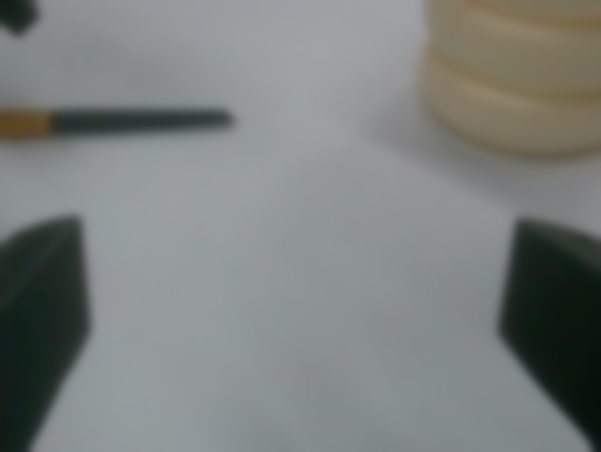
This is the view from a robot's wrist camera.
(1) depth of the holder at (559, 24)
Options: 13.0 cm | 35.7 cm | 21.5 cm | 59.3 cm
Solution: 21.5 cm
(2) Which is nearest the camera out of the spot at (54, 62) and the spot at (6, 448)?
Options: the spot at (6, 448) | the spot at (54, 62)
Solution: the spot at (6, 448)
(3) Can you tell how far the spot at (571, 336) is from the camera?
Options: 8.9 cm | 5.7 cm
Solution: 8.9 cm
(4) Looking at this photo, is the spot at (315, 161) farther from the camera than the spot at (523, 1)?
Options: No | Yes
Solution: Yes
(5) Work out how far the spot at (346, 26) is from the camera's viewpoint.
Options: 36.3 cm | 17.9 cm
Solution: 36.3 cm
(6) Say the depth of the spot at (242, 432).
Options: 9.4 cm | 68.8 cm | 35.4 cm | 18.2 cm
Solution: 18.2 cm
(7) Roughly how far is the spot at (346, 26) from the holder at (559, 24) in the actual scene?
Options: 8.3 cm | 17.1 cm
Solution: 17.1 cm
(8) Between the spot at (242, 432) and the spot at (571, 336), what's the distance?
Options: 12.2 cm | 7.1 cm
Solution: 12.2 cm
